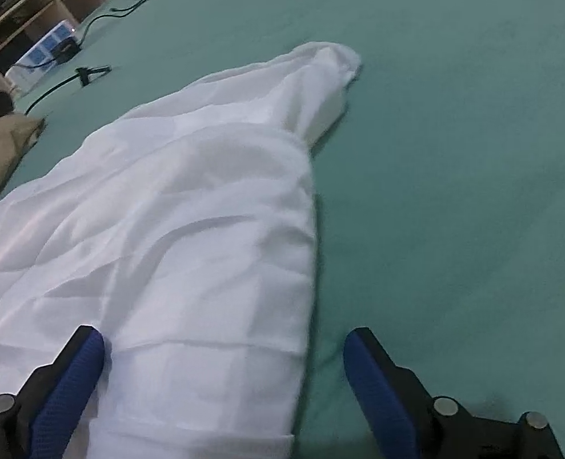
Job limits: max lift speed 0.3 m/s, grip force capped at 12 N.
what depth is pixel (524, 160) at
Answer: approximately 124 mm
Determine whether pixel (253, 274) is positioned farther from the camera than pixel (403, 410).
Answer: yes
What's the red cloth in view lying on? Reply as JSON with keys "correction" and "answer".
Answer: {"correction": "the cloth is white, not red", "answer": "a plain green surface"}
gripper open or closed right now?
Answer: Open
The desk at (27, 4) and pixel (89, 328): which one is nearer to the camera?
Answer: pixel (89, 328)
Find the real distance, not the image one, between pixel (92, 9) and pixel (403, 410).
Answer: approximately 2147 mm
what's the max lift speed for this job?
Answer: The max lift speed is 0.3 m/s.
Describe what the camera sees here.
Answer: A wrinkled white cloth lies on a green surface between two dark gripper fingers, with a thin black cable and a few partly visible items in the top left corner.
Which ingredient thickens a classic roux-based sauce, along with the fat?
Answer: Flour
